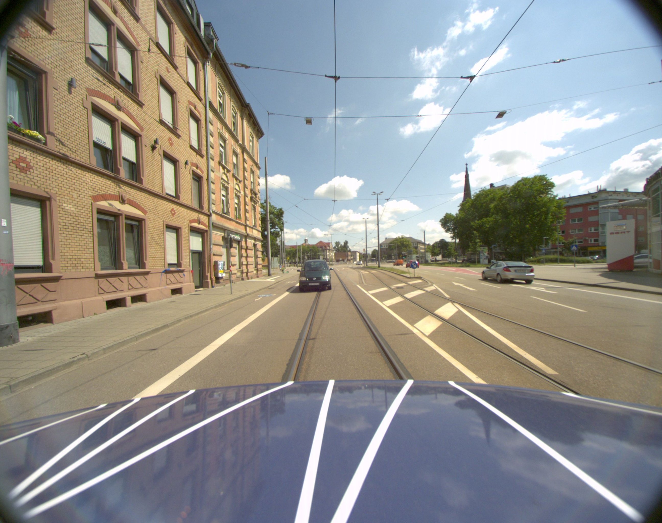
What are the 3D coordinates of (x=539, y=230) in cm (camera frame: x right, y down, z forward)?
(4337, -709, 4872)

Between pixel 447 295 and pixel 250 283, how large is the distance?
13658 mm

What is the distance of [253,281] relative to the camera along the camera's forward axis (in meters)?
20.0

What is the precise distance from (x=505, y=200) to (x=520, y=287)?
50749 mm

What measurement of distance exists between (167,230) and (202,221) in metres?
2.85

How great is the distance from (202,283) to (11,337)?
9961mm

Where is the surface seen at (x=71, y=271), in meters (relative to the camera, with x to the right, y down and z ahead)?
(-7.37, 0.20, 6.56)

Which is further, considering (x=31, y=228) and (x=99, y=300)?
(x=99, y=300)

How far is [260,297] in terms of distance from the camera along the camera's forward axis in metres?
11.8

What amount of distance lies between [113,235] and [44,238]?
12.2 feet

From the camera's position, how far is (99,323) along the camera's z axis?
6.67m

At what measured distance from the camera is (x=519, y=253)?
1957 inches

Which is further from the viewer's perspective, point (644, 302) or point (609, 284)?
point (609, 284)

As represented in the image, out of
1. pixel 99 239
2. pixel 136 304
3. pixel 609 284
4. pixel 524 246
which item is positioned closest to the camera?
pixel 99 239

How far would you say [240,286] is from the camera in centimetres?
1626

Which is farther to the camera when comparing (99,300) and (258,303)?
(258,303)

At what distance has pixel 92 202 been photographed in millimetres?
7212

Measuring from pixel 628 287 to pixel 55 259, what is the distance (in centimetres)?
2249

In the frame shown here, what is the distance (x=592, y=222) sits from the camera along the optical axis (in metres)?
60.7

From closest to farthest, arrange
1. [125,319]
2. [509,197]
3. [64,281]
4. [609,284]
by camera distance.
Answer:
[64,281] < [125,319] < [609,284] < [509,197]

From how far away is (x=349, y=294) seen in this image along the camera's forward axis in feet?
38.2

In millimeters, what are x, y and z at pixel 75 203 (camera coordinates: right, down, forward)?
(-7423, -1764, 6727)

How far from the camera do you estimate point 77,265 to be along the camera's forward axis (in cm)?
673
